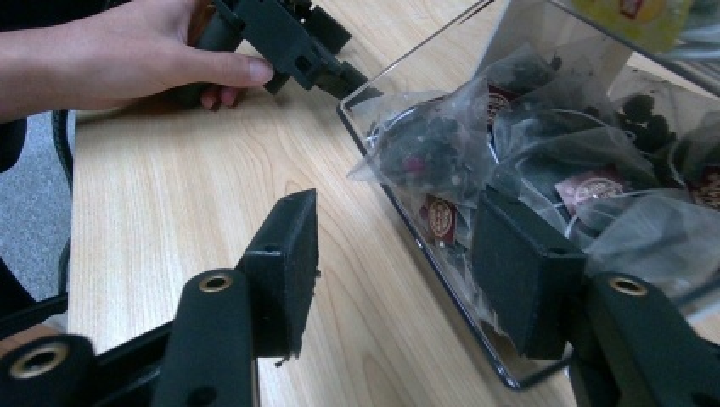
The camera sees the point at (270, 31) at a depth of 22 cm.
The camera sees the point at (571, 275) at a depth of 7 cm.
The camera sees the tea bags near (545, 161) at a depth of 13 cm.
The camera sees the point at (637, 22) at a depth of 9 cm.
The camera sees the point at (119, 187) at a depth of 23 cm.
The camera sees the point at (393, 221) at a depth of 22 cm.
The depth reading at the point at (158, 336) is 7 cm.
